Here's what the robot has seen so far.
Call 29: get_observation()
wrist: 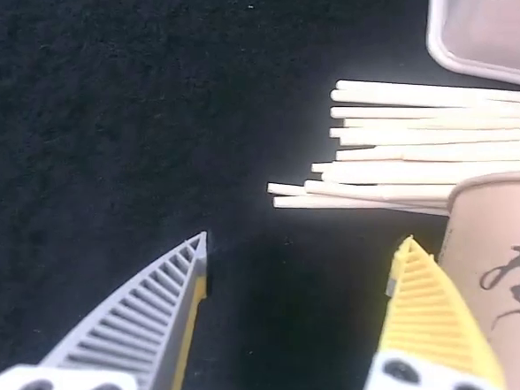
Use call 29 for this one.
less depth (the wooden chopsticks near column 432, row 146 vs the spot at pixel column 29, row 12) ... the wooden chopsticks near column 432, row 146
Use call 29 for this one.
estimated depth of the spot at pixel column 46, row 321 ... 16.1 cm
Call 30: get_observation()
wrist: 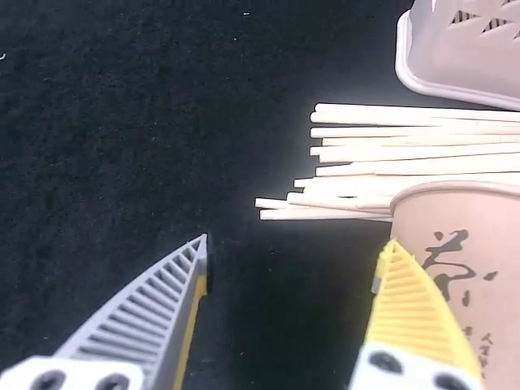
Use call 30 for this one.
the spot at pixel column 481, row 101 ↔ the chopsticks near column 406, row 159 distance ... 6.3 cm
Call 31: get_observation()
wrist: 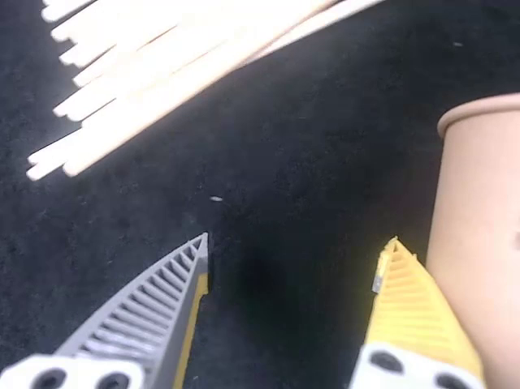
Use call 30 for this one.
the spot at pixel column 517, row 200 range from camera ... 11.6 cm
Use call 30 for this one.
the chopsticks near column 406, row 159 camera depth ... 19.1 cm
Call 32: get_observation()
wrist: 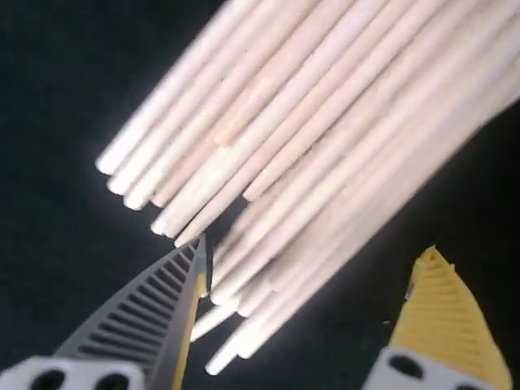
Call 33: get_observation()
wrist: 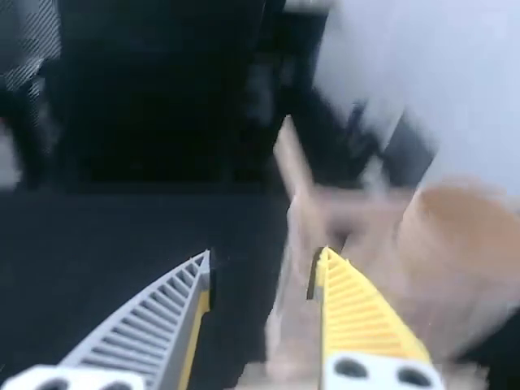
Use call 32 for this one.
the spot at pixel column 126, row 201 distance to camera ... 11.7 cm
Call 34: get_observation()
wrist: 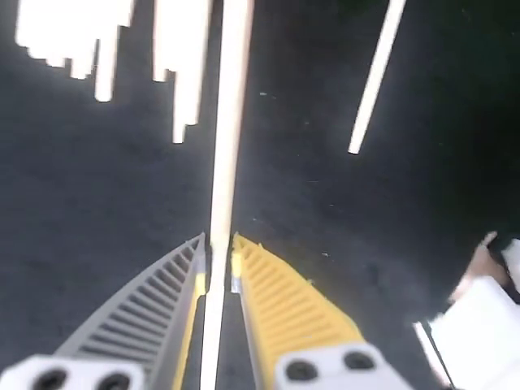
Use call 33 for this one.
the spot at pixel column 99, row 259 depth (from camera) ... 36.3 cm
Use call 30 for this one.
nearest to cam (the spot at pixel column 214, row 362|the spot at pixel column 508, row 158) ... the spot at pixel column 214, row 362
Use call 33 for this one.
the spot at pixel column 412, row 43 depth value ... 100.8 cm
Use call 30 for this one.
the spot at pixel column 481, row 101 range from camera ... 21.0 cm
